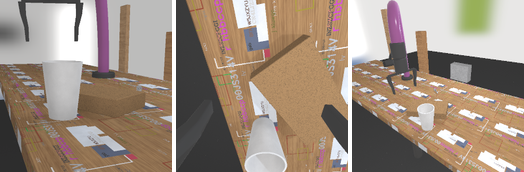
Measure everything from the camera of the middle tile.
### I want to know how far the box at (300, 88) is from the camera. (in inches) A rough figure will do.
The estimated depth of the box at (300, 88) from the camera is 9 inches.

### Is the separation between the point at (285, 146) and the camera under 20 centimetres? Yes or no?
No

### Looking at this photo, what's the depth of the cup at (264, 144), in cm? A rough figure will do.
In this image, the depth of the cup at (264, 144) is roughly 21 centimetres.

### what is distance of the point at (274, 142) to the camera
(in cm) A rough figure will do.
In camera coordinates, the point at (274, 142) has a depth of 22 centimetres.

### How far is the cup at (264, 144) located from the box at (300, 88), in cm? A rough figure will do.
Taking depth into account, the cup at (264, 144) and the box at (300, 88) are 11 centimetres apart.

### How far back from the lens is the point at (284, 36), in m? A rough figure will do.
The point at (284, 36) is at a depth of 0.22 metres.

